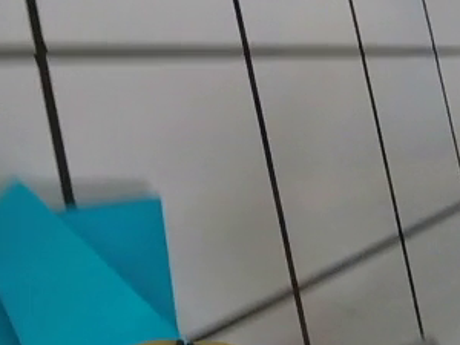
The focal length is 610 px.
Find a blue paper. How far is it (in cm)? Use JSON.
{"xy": [74, 312], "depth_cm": 15.2}
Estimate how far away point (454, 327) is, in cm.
34.7
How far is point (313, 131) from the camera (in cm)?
27.8
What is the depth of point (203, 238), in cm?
21.7
